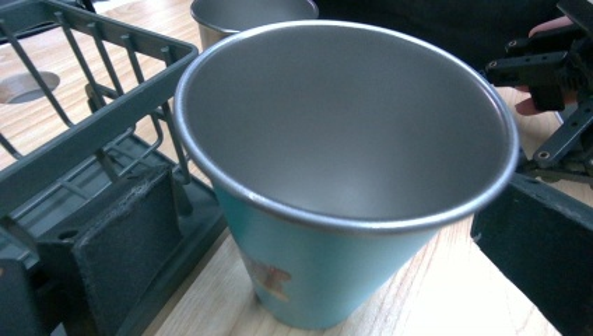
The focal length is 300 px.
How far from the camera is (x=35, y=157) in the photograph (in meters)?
0.071

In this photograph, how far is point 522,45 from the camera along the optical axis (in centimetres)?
21.9

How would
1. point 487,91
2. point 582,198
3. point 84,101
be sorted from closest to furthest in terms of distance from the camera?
point 487,91
point 582,198
point 84,101

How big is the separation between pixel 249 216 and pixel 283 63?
66mm

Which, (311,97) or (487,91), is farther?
(311,97)

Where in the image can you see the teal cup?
[336,203]

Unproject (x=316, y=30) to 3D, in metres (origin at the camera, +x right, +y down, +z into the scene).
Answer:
(0.007, -0.048, 0.105)

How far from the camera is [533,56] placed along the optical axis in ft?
0.673

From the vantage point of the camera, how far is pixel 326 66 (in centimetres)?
11.4

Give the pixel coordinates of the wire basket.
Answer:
(84, 140)

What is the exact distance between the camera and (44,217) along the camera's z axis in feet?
0.449

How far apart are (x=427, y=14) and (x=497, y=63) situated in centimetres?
84.4

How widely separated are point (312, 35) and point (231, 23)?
0.140m

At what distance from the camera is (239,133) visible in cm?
11.1

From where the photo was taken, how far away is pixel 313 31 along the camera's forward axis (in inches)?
4.14

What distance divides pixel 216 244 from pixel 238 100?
0.096 metres

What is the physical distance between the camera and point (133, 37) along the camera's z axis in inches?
4.60

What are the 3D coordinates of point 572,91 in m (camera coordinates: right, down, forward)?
(0.183, -0.051, 0.199)

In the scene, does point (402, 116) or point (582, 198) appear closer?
point (402, 116)
